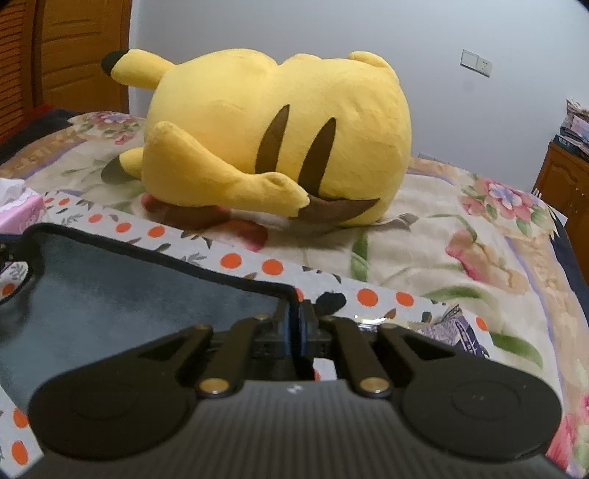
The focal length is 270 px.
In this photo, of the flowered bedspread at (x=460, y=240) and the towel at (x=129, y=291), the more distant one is the flowered bedspread.
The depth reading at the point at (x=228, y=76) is 29.6 centimetres.
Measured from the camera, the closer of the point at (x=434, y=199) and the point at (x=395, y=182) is the point at (x=395, y=182).
